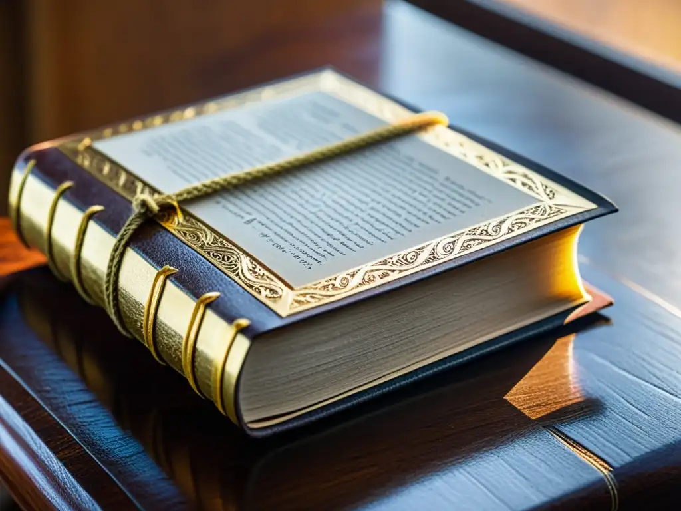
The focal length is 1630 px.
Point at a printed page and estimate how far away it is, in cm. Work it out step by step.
Position in the image: (315, 194)
Edge pixels: (97, 146), (530, 204)
Size in pixels = sqrt((530 - 97)**2 + (204 - 146)**2) = 437 px
Actual size ~ 17.3 cm
Depth = focal length * actual size / size in pixels = 1630 * 17.3 / 437 = 64.5 cm
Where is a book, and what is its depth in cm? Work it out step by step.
Position in the image: (312, 245)
Edge pixels: (13, 220), (606, 298)
Size in pixels = sqrt((606 - 13)**2 + (298 - 220)**2) = 598 px
Actual size ~ 22.7 cm
Depth = focal length * actual size / size in pixels = 1630 * 22.7 / 598 = 61.9 cm
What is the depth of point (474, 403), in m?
0.600
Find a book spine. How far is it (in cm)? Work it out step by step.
Position in the image: (137, 302)
Edge pixels: (10, 183), (239, 424)
Size in pixels = sqrt((239 - 10)**2 + (424 - 183)**2) = 332 px
Actual size ~ 12.4 cm
Depth = focal length * actual size / size in pixels = 1630 * 12.4 / 332 = 60.9 cm
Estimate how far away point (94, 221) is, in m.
0.637
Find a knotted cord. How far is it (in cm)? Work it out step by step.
Position in the image: (235, 179)
Edge pixels: (110, 256), (436, 112)
Size in pixels = sqrt((436 - 110)**2 + (256 - 112)**2) = 356 px
Actual size ~ 14.2 cm
Depth = focal length * actual size / size in pixels = 1630 * 14.2 / 356 = 65.0 cm
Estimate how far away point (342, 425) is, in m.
0.587
